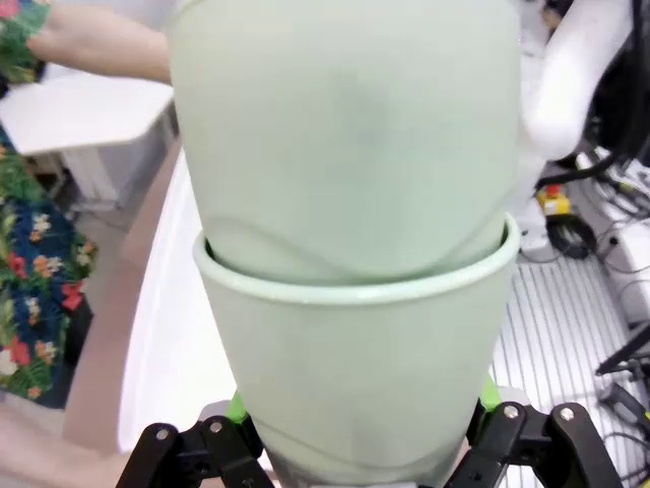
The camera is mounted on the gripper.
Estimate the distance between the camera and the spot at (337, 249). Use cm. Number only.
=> 6
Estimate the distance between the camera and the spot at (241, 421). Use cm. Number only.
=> 10
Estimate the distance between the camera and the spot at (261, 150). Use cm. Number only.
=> 6
